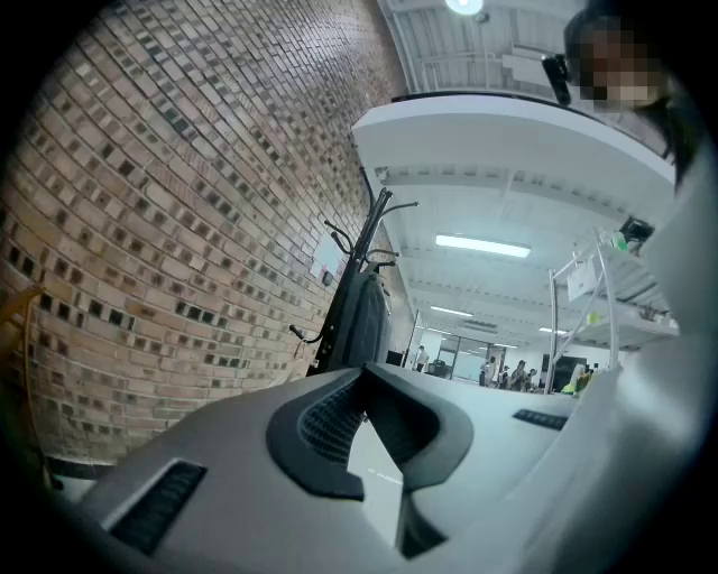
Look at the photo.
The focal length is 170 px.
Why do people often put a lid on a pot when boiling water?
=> A lid traps heat, so the water boils faster.
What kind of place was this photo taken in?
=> It was taken indoors in a large open workspace with a white ceiling.
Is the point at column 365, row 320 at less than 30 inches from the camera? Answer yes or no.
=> Yes.
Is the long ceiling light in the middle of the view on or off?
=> It is on.
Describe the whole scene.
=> A fisheye view shows a large indoor space, with a patterned brick wall on the left and a black coat stand beside it. Parts of a grey and black gripper fill the foreground, and a metal shelf stands on the right. Several people are far off in the background, and one person with a blurred face is close by at the upper right.
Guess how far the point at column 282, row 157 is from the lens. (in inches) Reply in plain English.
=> Approximately 27.3 inches.
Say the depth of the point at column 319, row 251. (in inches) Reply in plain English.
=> It's roughly 43.6 inches from the lens.
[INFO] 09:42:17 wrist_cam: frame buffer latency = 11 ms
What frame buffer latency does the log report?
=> 11 ms
